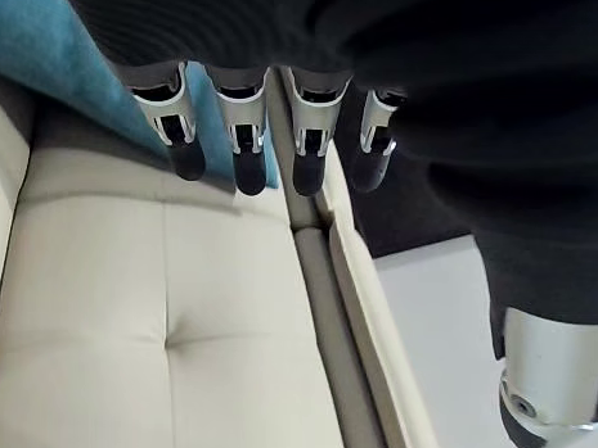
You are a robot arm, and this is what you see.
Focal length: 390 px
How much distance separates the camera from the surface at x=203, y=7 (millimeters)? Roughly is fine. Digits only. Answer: 72
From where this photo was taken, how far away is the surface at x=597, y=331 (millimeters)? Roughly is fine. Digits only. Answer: 66
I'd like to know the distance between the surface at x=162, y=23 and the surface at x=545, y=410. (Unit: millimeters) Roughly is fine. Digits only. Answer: 114
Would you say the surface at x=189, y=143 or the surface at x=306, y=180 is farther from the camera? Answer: surface at x=306, y=180
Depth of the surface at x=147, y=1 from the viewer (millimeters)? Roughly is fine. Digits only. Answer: 74
